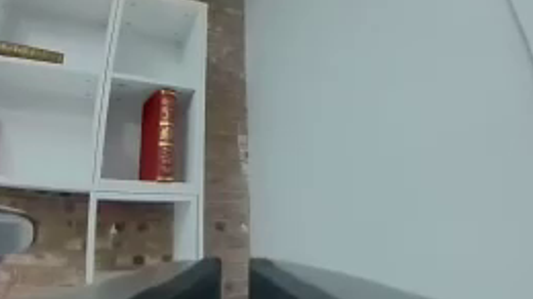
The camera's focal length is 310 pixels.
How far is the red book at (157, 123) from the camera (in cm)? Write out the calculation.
True size ≈ 26.3 cm
Opposite edges: (157, 91), (157, 181)
Size in pixels = 181 − 91 = 90 px
Distance = focal length × true size ÷ size in pixels = 310 × 26.3 ÷ 90 = 90.6 cm
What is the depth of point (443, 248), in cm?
51.5
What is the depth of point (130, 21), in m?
1.066
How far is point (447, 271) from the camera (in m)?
0.495
